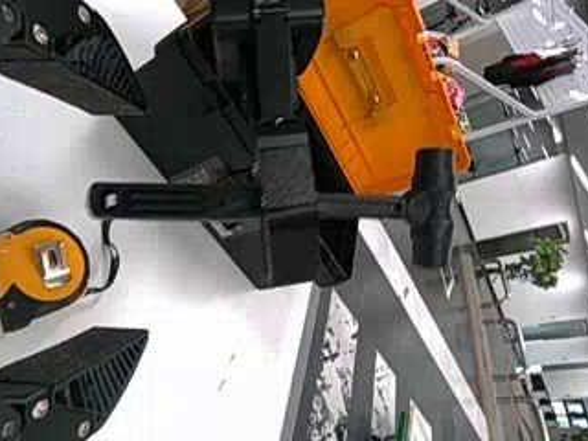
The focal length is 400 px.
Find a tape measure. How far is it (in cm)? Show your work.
Position in the image: (30, 265)
Edge pixels: (22, 223), (61, 308)
Apparent size = sqrt((61 - 22)^2 + (308 - 223)^2) = 94 px
True size ≈ 7.1 cm
Distance = focal length * true size / apparent size = 400 * 7.1 / 94 = 30.2 cm
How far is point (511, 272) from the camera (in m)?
8.452
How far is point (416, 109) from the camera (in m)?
0.575
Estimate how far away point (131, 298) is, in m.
0.406
